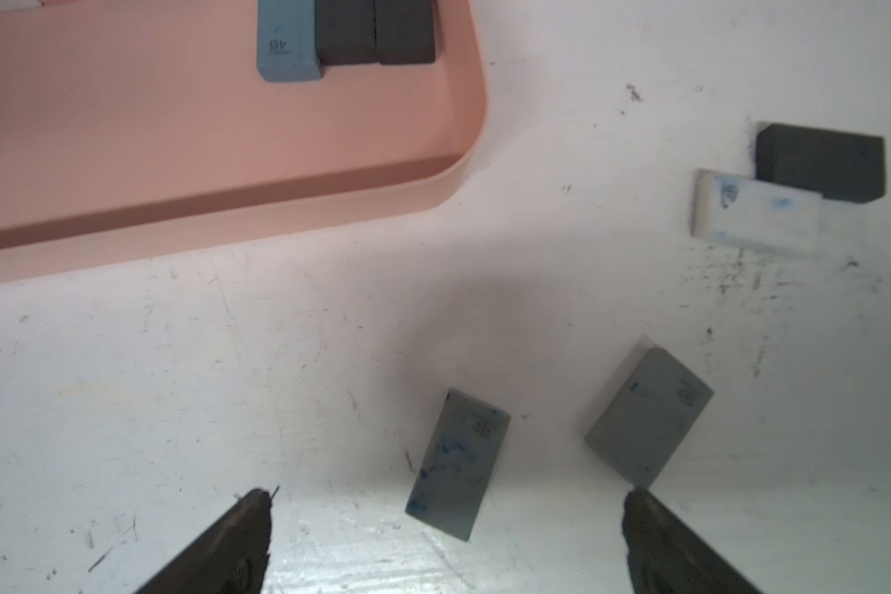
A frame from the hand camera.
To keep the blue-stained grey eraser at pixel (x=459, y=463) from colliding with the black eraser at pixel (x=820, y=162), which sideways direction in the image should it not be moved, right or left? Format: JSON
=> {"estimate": "right"}
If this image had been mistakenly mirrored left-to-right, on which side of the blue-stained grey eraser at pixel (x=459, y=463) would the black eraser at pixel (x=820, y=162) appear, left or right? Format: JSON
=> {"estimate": "left"}
